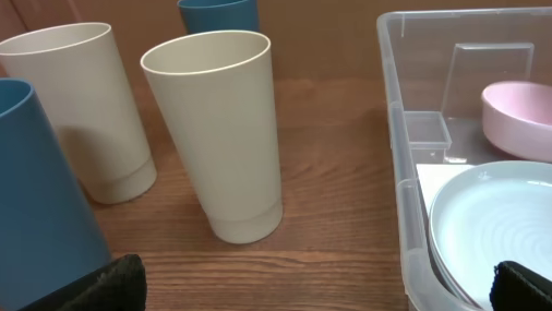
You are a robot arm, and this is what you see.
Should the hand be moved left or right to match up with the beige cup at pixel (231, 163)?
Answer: The answer is left.
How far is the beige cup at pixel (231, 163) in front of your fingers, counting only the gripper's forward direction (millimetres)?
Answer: Close to 156 millimetres.
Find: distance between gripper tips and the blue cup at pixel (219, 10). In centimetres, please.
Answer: 34.3 centimetres from the fingertips.
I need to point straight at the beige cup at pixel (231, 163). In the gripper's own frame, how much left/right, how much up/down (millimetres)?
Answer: It's 65 millimetres left and 51 millimetres down in the gripper's frame.
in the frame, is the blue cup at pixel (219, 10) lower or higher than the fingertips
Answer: In the frame, the blue cup at pixel (219, 10) appears higher than the fingertips.
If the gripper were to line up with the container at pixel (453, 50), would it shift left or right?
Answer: I'd say right.
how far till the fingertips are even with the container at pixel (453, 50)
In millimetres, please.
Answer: 361 millimetres along the approach axis.
